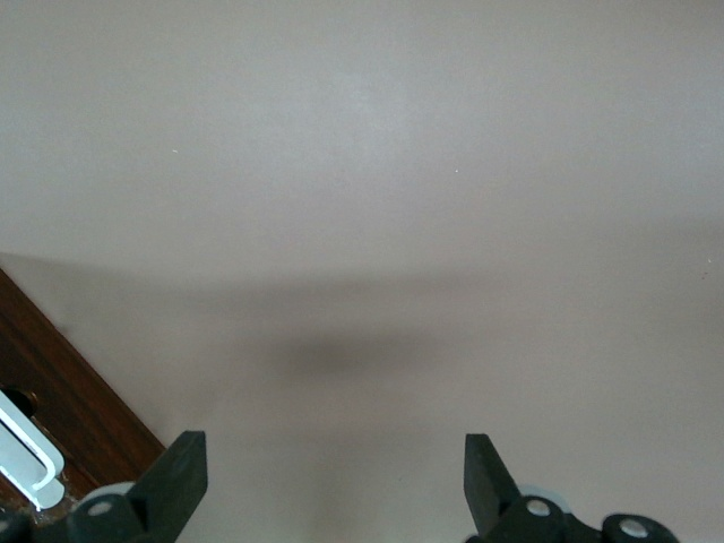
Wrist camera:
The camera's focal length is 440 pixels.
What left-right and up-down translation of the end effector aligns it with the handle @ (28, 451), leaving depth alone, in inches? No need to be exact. 12 in left, then 6 in down.
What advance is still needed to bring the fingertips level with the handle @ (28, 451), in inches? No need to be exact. About 9 in.
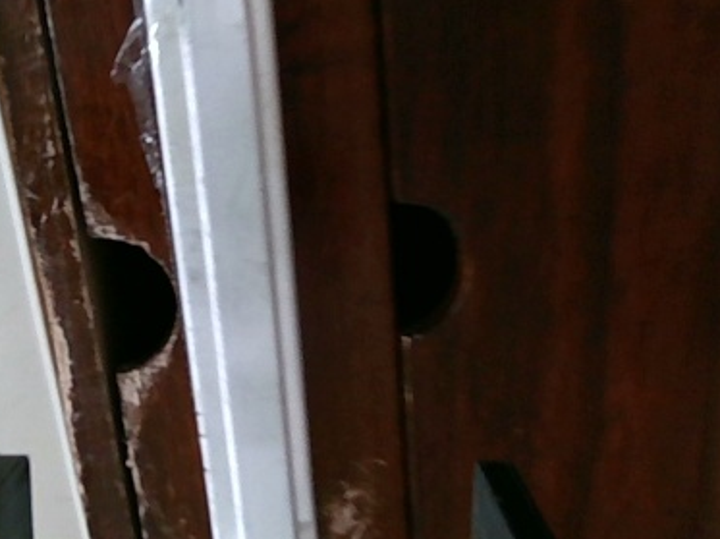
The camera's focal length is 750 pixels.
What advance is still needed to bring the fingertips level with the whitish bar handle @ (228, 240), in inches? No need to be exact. About 1 in.
